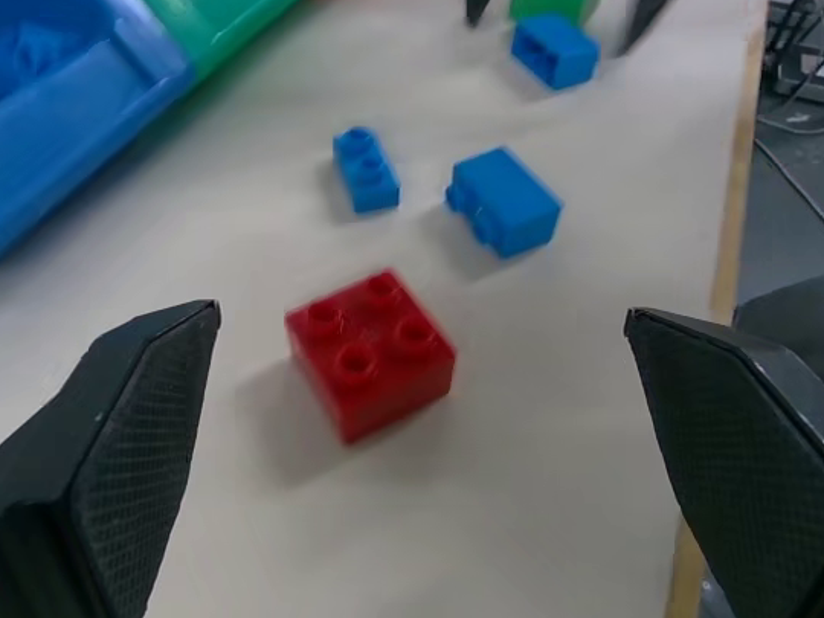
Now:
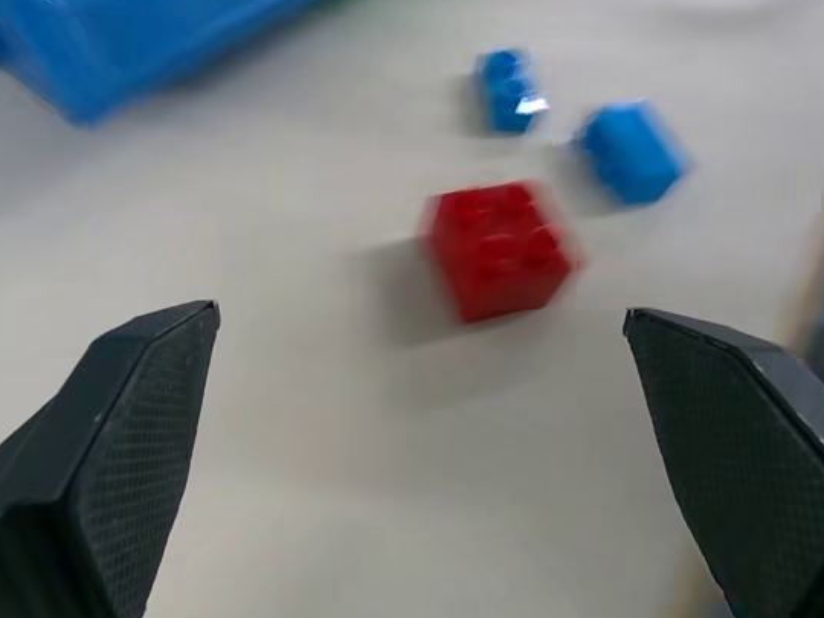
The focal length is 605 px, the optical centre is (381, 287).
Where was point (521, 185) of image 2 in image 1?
[383, 274]
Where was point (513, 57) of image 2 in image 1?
[363, 133]
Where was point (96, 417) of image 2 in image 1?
on the gripper
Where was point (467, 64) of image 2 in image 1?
[325, 150]
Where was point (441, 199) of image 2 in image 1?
[295, 314]
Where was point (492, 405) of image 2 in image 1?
[394, 534]
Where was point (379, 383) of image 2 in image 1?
[264, 541]
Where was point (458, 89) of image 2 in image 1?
[318, 179]
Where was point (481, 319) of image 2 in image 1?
[365, 435]
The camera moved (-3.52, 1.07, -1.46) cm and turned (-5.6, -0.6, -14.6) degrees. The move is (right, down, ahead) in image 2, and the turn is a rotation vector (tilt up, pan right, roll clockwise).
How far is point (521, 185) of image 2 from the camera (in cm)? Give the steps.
Same point in image 1: (383, 274)
Lens distortion: small
Without the rotation = (383, 274) rotated by (5.6, 0.6, 14.6) degrees = (400, 217)
Disparity in x = 400 - 521 = -121 px
Pixels from centre = 400 - 381 = 19 px
Depth = (focal length * move right - pixels from centre * move ahead) / disparity = (605 * (-3.52) - 19 * (-1.46)) / (-121) = (-2129.6 - (-27.74)) / (-121) = -2101.86 / (-121) = 17.4 cm
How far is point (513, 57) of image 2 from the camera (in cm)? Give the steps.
Same point in image 1: (363, 133)
Lens distortion: small
Without the rotation = (363, 133) rotated by (5.6, 0.6, 14.6) degrees = (417, 70)
Disparity in x = 417 - 513 = -96 px
Pixels from centre = 417 - 381 = 36 px
Depth = (focal length * move right - pixels from centre * move ahead) / disparity = (605 * (-3.52) - 36 * (-1.46)) / (-96) = (-2129.6 - (-52.56)) / (-96) = -2077.04 / (-96) = 21.6 cm
